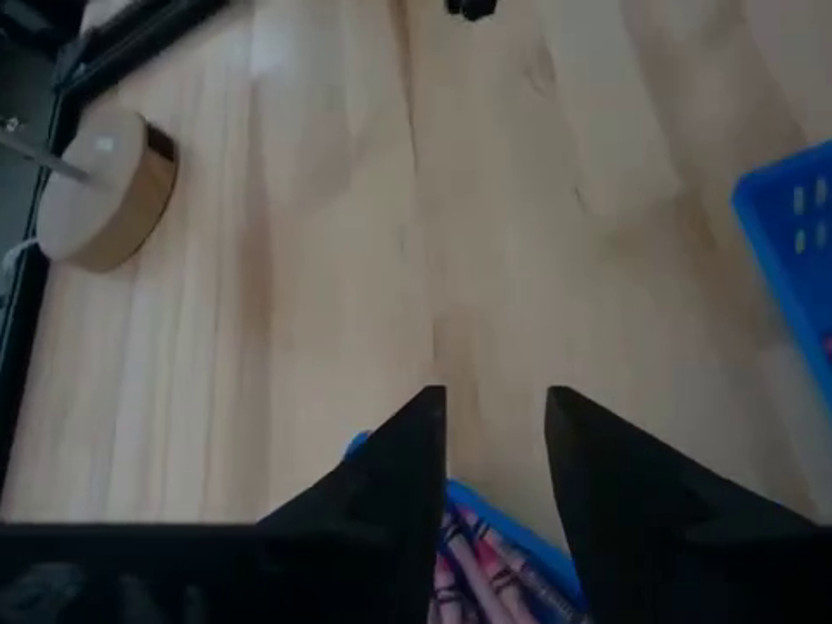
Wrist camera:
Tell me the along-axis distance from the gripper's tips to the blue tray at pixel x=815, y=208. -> 9.6 cm
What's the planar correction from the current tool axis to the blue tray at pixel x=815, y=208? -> 11.3 cm to the right, then 2.5 cm up
